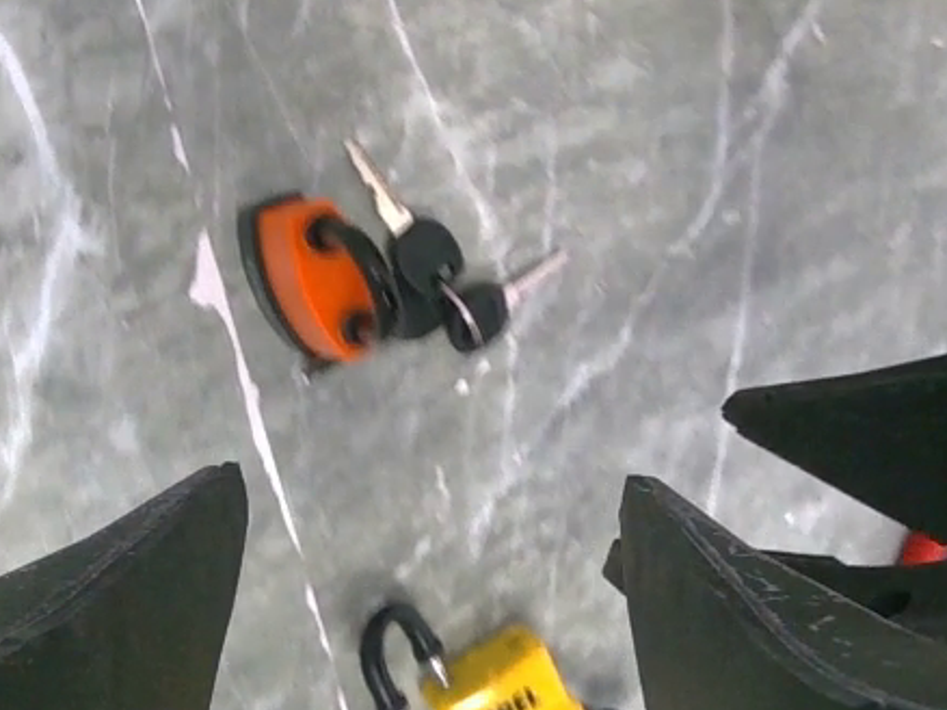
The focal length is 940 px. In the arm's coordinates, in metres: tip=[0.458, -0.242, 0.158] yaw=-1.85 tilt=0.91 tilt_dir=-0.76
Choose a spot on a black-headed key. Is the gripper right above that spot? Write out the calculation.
Black-headed key: at (481, 304)
Going straight down, the gripper lands at: (197, 395)
Offset right in the picture ≈ 0.089 m
Offset up in the picture ≈ 0.027 m
Picture right, in the arm's axes = (cos(yaw), sin(yaw)) = (cos(-1.85), sin(-1.85)) = (-0.276, -0.961)
Picture up, in the arm's axes = (-sin(yaw), cos(yaw)) = (0.961, -0.276)
Move = offset right × picture right + offset up × picture up = 0.089 × (-0.276, -0.961) + 0.027 × (0.961, -0.276) = (0.001, -0.093) m
Target = tip + move = (0.458, -0.242) + (0.001, -0.093) = (0.459, -0.335) m
Distance to move = √(0.001² + (-0.093)²) = 0.093 m
Lined up (within 0.02 m)? 0.093 ≥ 0.02, so no
